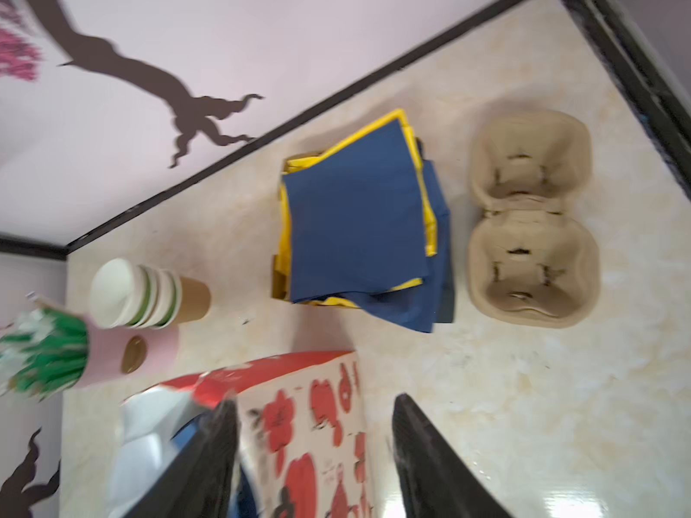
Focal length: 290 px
The horizontal offset in the image from the tool tip to the brown pulp cup carrier seen at (534, 268) is 25 cm to the right.
Along the tool axis, the brown pulp cup carrier seen at (534, 268) sits beyond the tool tip by 21 cm.
